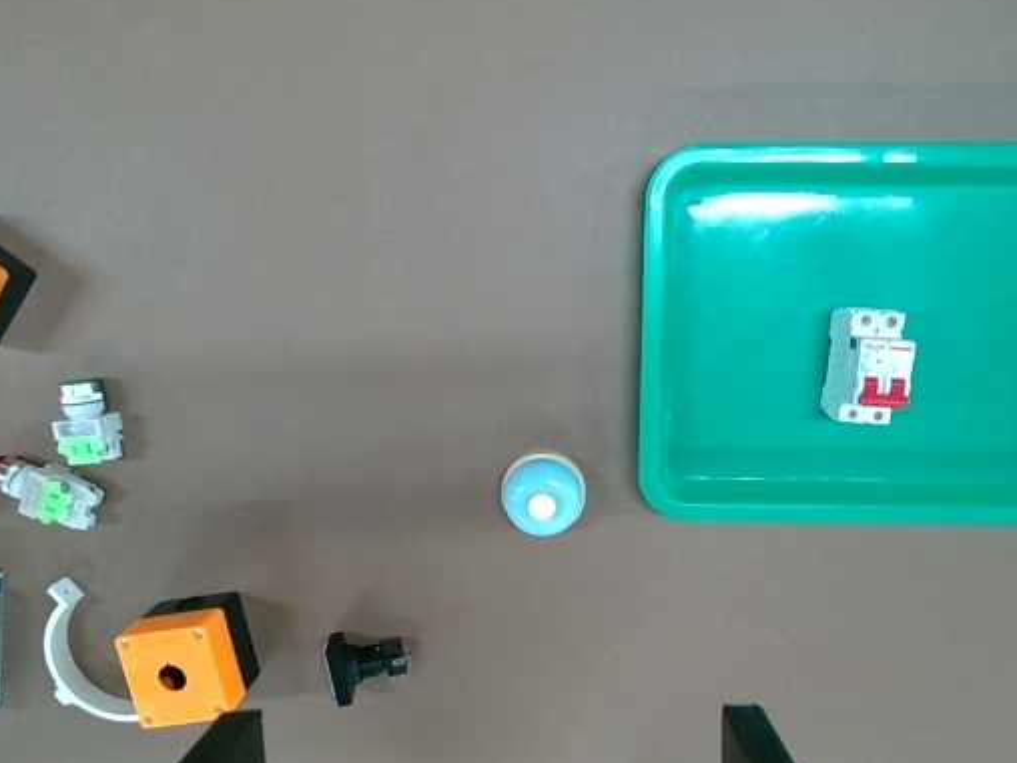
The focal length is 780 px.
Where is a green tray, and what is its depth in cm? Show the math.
Position in the image: (741, 356)
Endpoints: (891, 522), (895, 142)
Size in the image = sqrt((895 - 891)^2 + (522 - 142)^2) = 380 px
Actual size: about 26.6 cm
Distance = focal length * actual size / size in the image = 780 * 26.6 / 380 = 54.6 cm
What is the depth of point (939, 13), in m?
0.52
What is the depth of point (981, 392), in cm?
57.1
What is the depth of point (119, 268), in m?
0.58
